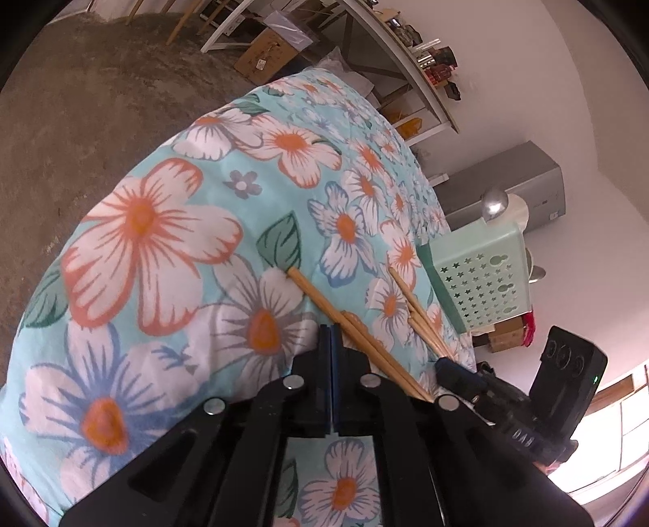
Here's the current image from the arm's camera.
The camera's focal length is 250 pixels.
<question>please estimate depth for the spot at pixel (x=181, y=145)
No need to be exact. Use a full sentence.</question>
<answer>The depth at the spot at pixel (x=181, y=145) is 10cm.</answer>
<question>From the camera, how far is the green holder at pixel (x=479, y=279)? No need to be exact. Use a full sentence.</question>
<answer>Relative to the camera, the green holder at pixel (x=479, y=279) sits at a depth of 28cm.</answer>
<question>Depth of the spot at pixel (x=193, y=210) from the viewer? No need to be exact. Use a full sentence.</question>
<answer>The depth at the spot at pixel (x=193, y=210) is 8cm.</answer>
